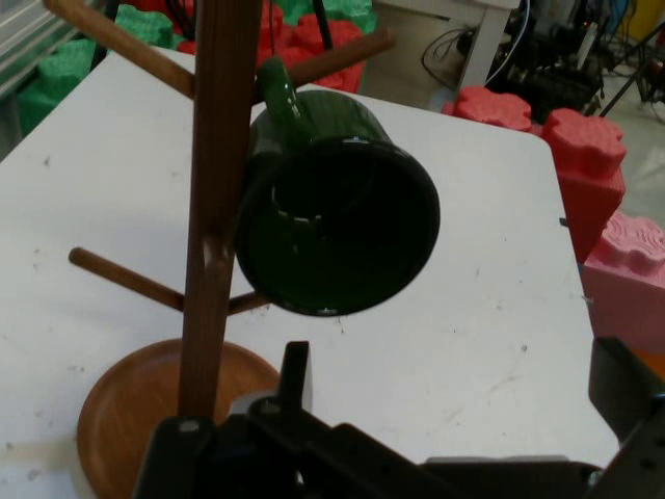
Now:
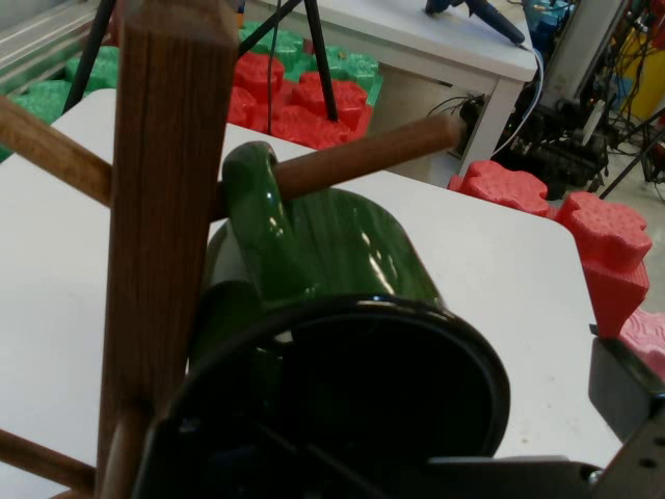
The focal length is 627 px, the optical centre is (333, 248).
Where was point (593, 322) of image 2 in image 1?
[563, 216]
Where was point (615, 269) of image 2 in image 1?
[593, 177]
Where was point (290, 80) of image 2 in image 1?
[289, 24]
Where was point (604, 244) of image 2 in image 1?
[582, 155]
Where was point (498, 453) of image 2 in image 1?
[478, 316]
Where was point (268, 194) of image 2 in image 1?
[285, 85]
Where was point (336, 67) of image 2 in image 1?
[331, 7]
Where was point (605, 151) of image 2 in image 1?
[600, 74]
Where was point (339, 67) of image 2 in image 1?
[334, 7]
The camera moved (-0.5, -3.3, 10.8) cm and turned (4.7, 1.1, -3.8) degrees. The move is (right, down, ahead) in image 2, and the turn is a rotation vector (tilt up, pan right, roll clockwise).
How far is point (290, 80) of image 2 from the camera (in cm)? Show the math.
Same point in image 1: (289, 24)
Lens distortion: small
With the camera's turn undone = (289, 24) rotated by (-4.7, -1.1, 3.8) degrees = (291, 77)
Shift in y = 77 - 80 = -3 px, too small to triangulate
Estimated depth ≈ 117.4 cm
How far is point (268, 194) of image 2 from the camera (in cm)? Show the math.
Same point in image 1: (285, 85)
Lens distortion: small
With the camera's turn undone = (285, 85) rotated by (-4.7, -1.1, 3.8) degrees = (283, 135)
Shift in y = 135 - 194 = -59 px
Pixels from centre = 135 - 248 = -113 px
Depth = (focal length * move down - pixels from centre * move ahead) / shift = (627 * (-3.3) - (-113) * 10.8) / (-59) = (-2069.1 - (-1220.4)) / (-59) = -848.7 / (-59) = 14.4 cm
